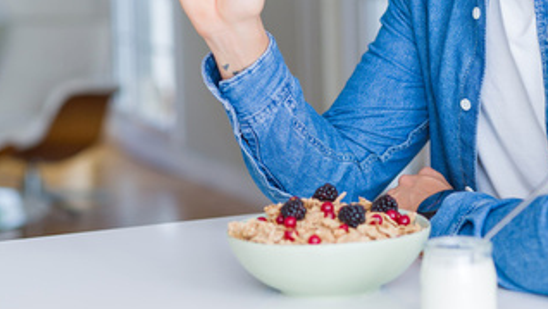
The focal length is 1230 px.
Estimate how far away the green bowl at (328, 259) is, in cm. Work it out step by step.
Opposite edges: (231, 250), (428, 240)
Real size ≈ 17.3 cm
Size in pixels = √((428 − 231)² + (250 − 240)²) = 197 px
Depth = focal length × real size ÷ size in pixels = 1230 × 17.3 ÷ 197 = 108.0 cm
